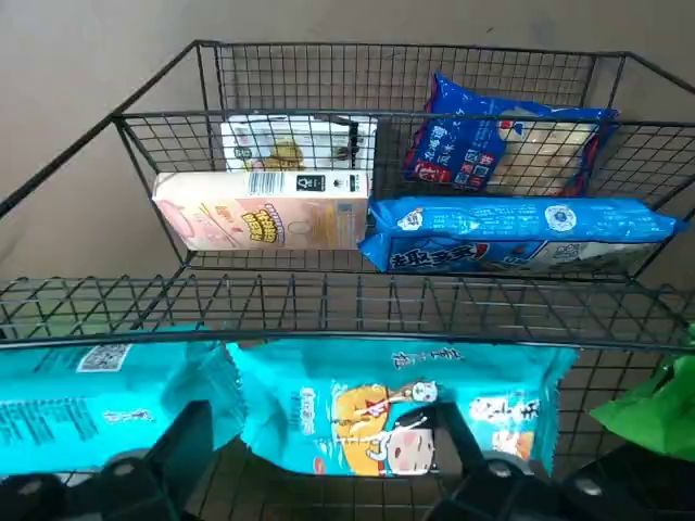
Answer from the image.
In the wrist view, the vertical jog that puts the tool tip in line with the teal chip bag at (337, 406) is 3 millimetres up.
